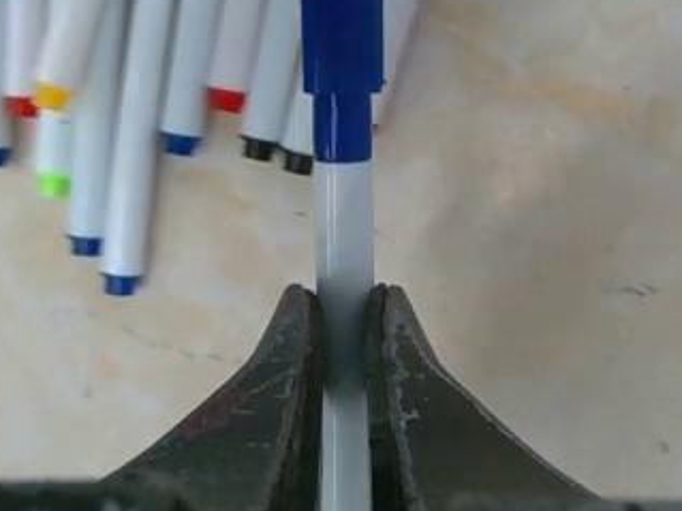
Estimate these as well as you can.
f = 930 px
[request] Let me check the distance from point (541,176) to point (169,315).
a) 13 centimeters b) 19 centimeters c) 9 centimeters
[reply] c
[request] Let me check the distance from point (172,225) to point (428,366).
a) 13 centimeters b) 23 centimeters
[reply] a
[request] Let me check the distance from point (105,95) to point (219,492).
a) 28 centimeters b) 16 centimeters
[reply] b
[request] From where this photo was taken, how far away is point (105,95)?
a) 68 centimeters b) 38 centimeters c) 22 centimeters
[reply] c
